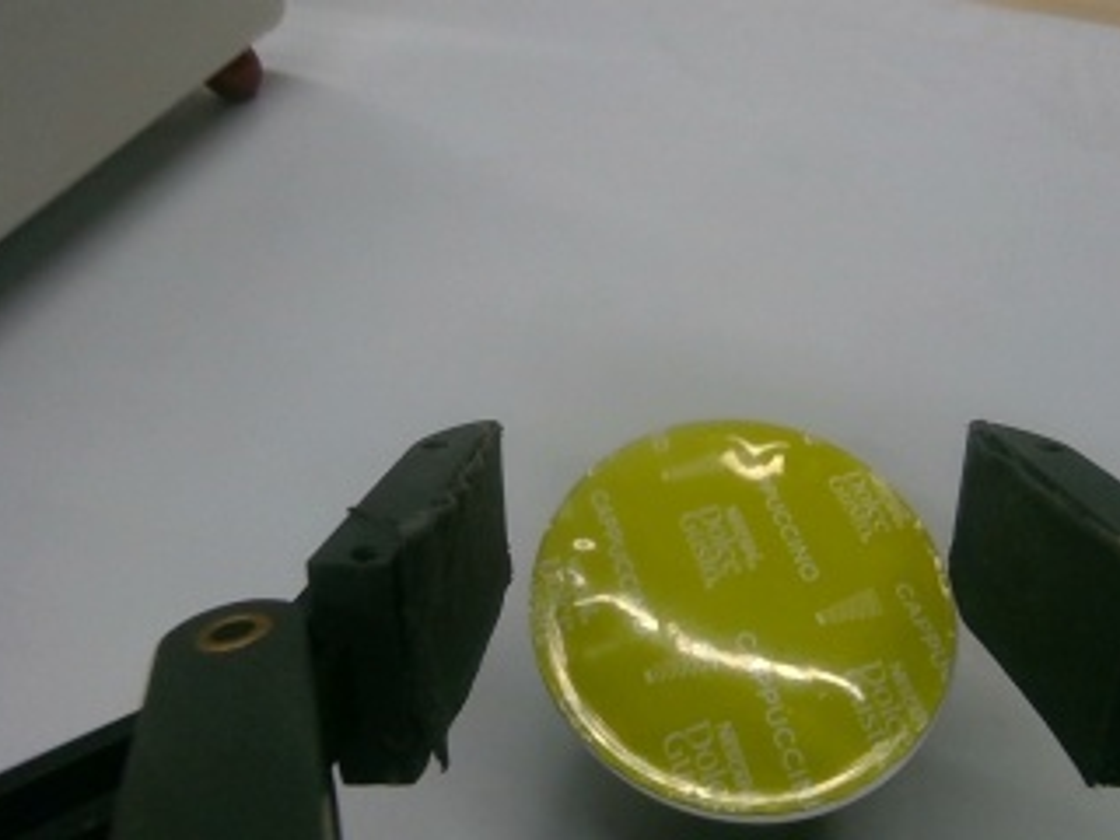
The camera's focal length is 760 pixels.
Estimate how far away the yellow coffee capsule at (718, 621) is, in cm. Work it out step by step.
Real span ≈ 4.9 cm
Edge pixels: (533, 621), (953, 621)
Span in pixels = 953 − 533 = 420 px
Depth = focal length × real span ÷ span in pixels = 760 × 4.9 ÷ 420 = 8.9 cm
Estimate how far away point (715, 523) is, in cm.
10.2
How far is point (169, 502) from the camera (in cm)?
14.3
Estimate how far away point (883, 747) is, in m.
0.086
